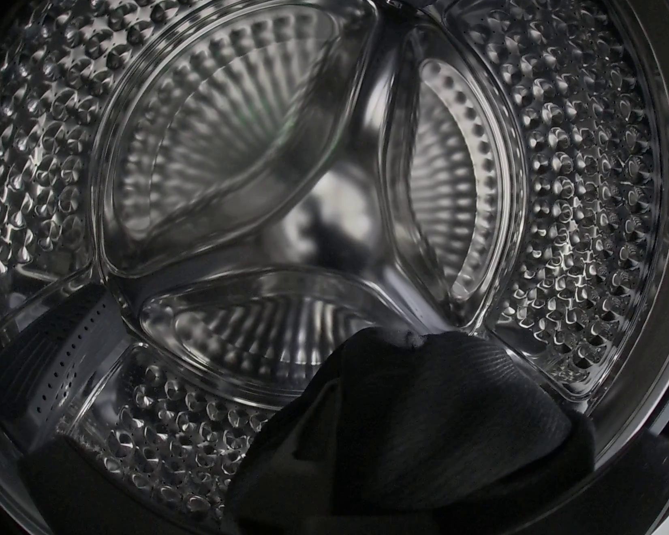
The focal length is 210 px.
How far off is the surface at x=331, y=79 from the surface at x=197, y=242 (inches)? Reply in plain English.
I'd say 7.4 in.
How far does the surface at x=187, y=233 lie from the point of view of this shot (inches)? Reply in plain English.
6.9 in, roughly.
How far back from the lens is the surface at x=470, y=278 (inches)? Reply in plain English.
Roughly 9.7 in.
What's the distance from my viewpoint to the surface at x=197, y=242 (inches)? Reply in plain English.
Maybe 7.1 in.
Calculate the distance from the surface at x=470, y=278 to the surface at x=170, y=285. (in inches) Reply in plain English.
About 14.2 in apart.
